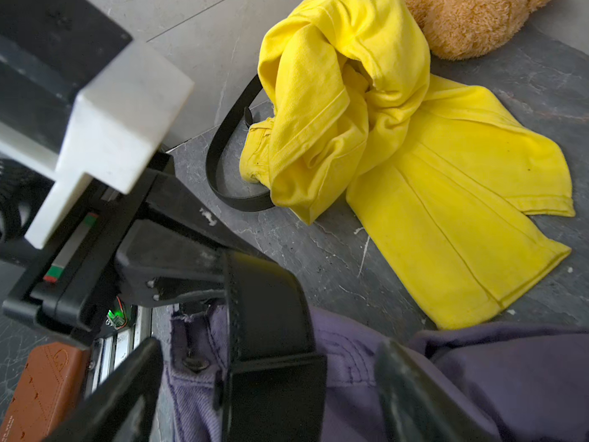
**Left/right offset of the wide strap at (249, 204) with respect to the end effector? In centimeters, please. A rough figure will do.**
4 cm left

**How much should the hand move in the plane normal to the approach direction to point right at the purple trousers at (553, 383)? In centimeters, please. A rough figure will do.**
21 cm right; 13 cm down

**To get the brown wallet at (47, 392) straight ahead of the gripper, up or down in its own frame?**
down

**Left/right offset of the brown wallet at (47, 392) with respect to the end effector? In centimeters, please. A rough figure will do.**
29 cm left

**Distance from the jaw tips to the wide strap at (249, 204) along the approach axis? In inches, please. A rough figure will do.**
about 12 in

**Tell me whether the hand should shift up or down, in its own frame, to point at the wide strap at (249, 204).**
down

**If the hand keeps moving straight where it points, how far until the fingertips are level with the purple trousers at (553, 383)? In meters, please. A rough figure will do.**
about 0.07 m

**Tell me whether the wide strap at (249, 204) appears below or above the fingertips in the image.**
above

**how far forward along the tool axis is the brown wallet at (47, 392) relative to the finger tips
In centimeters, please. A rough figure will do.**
about 15 cm

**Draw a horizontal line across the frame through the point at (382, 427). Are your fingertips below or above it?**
above

